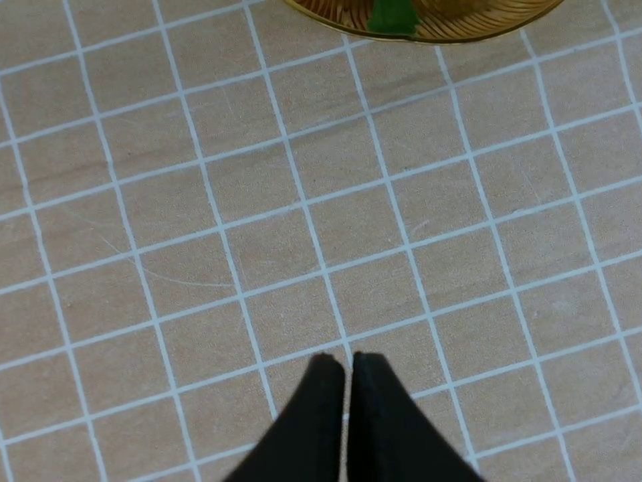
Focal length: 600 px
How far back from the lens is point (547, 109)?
Approximately 0.334 m.
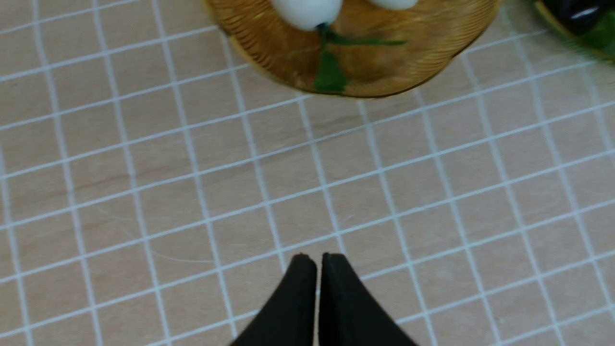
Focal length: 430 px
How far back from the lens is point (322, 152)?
Approximately 0.354 m.
